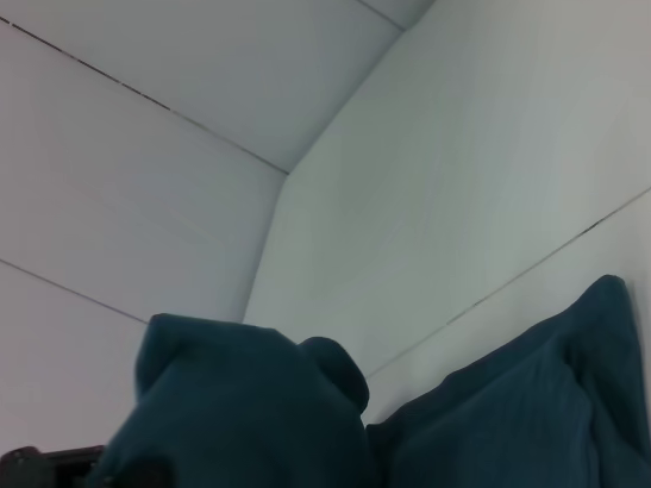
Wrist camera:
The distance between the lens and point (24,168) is 42.5 inches.
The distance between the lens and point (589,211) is 18.1 inches.
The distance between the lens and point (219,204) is 48.5 inches.
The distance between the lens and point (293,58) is 44.0 inches.
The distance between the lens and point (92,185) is 44.3 inches.
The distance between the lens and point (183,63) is 45.0 inches.
